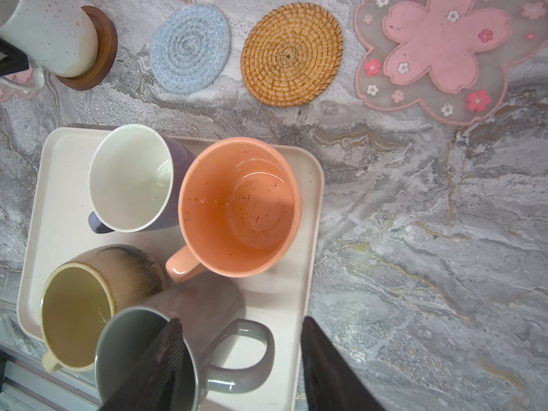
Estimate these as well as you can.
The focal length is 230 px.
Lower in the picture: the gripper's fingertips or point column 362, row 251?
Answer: The gripper's fingertips.
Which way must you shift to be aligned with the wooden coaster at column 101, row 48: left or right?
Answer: Left.
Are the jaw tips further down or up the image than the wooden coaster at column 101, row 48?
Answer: Down.
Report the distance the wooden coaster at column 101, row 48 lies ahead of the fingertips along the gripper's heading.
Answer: Approximately 0.31 m.
